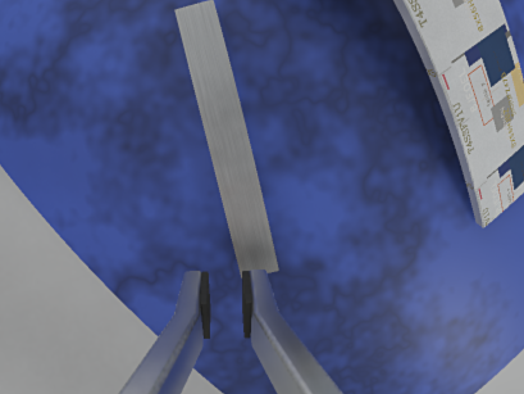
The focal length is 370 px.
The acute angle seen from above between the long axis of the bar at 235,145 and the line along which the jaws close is 78 deg.
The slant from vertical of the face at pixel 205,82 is 90 deg.
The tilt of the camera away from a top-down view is 10 deg.
